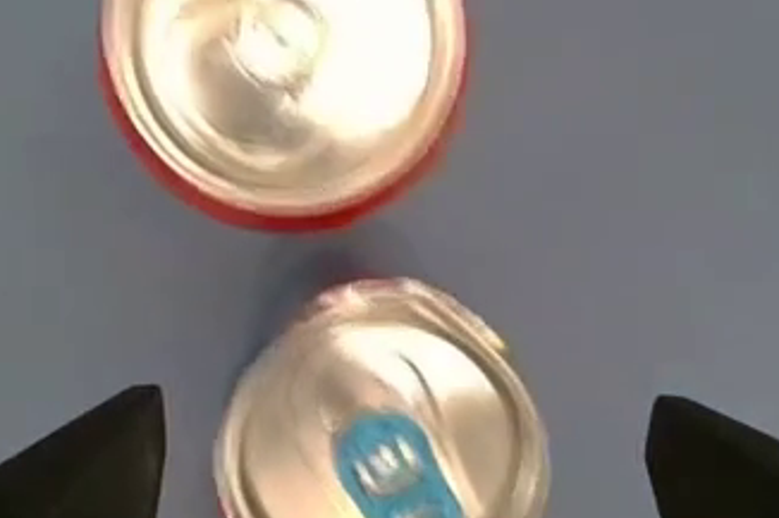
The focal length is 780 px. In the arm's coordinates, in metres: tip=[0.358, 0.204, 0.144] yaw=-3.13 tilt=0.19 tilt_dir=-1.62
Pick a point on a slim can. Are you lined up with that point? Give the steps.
Slim can: at (369, 452)
Spot straight below the gripper: (400, 387)
Offset right in the image ≈ -0.005 m
Offset up in the image ≈ -0.011 m
Image right, in the arm's axes = (cos(yaw), sin(yaw)) = (cos(-3.13), sin(-3.13)) = (-1.000, -0.012)
Image up, in the arm's axes = (-sin(yaw), cos(yaw)) = (0.012, -1.000)
Move = offset right × image right + offset up × image up = -0.005 × (-1.000, -0.012) + (-0.011) × (0.012, -1.000) = (0.005, 0.011) m
Goal = tip + move = (0.358, 0.204) + (0.005, 0.011) = (0.363, 0.215) m
Distance to move = √(0.005² + 0.011²) = 0.012 m
Lined up (within 0.02 m)? 0.012 < 0.02, so yes
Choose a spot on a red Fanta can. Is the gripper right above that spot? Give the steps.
Red Fanta can: at (287, 44)
Spot straight below the gripper: (400, 387)
Offset right in the image ≈ -0.019 m
Offset up in the image ≈ 0.056 m
Image right, in the arm's axes = (cos(yaw), sin(yaw)) = (cos(-3.13), sin(-3.13)) = (-1.000, -0.012)
Image up, in the arm's axes = (-sin(yaw), cos(yaw)) = (0.012, -1.000)
Move = offset right × image right + offset up × image up = -0.019 × (-1.000, -0.012) + 0.056 × (0.012, -1.000) = (0.020, -0.056) m
Goal = tip + move = (0.358, 0.204) + (0.020, -0.056) = (0.378, 0.148) m
Distance to move = √(0.020² + (-0.056)²) = 0.059 m
Lined up (within 0.02 m)? 0.059 ≥ 0.02, so no
